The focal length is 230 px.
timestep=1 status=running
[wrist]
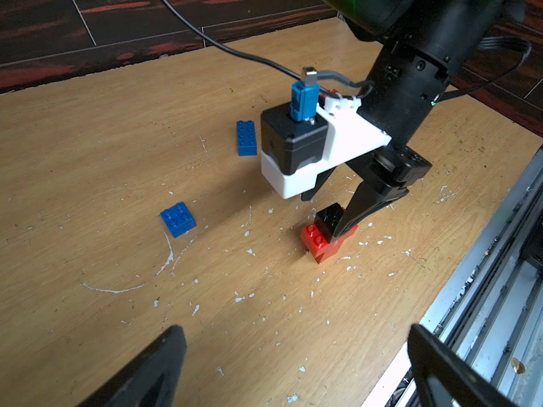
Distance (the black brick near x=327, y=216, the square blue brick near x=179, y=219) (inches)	7.5
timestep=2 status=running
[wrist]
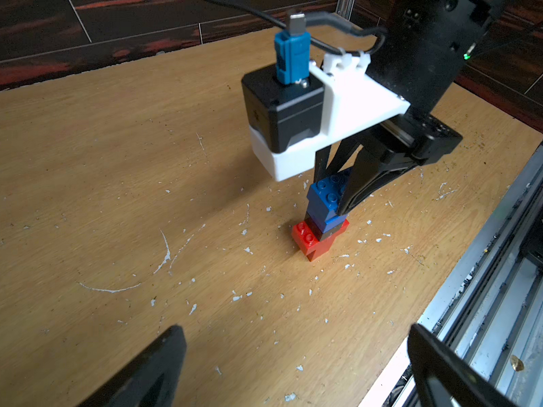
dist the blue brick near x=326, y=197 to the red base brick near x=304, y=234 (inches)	2.5
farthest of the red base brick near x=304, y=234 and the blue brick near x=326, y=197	red base brick
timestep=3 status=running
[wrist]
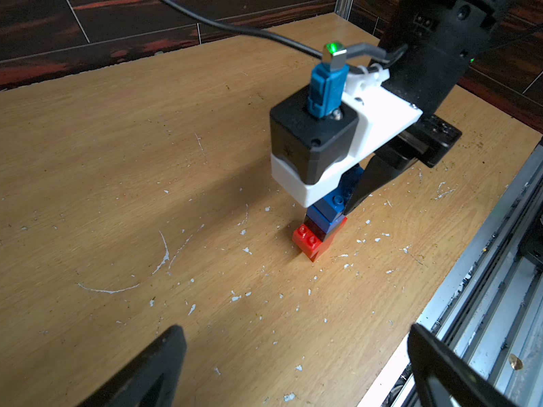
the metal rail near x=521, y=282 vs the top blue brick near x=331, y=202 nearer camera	top blue brick
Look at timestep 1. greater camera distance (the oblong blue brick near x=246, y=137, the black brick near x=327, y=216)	oblong blue brick
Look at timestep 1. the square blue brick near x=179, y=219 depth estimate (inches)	12.1
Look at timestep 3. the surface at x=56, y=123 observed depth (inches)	16.1
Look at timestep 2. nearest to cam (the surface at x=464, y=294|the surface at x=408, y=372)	surface at x=408, y=372
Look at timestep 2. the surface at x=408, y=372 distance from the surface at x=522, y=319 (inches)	7.2
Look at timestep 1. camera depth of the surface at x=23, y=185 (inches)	13.6
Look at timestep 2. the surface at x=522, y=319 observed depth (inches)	10.7
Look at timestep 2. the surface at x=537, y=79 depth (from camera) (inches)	18.8
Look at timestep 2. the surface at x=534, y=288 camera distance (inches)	11.6
